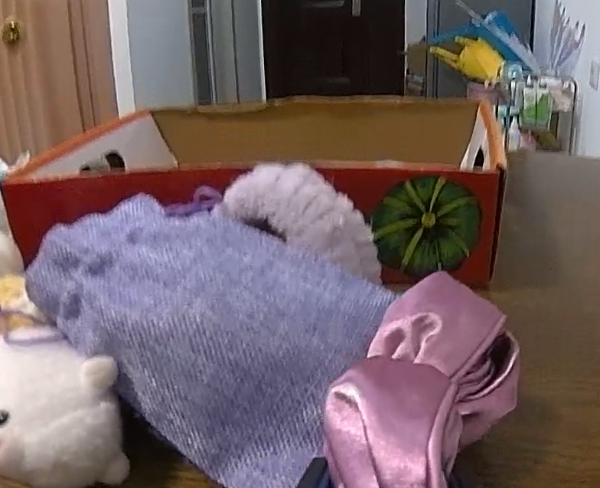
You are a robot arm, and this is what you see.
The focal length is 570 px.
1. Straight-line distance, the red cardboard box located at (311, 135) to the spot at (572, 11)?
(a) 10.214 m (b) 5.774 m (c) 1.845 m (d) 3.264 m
c
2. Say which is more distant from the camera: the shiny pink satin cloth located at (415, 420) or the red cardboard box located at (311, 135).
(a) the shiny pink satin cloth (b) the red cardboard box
b
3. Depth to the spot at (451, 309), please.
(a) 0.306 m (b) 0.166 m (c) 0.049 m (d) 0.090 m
b
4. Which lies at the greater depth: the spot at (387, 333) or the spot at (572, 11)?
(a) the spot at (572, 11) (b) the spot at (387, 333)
a
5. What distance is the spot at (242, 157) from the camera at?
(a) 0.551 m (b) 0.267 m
a
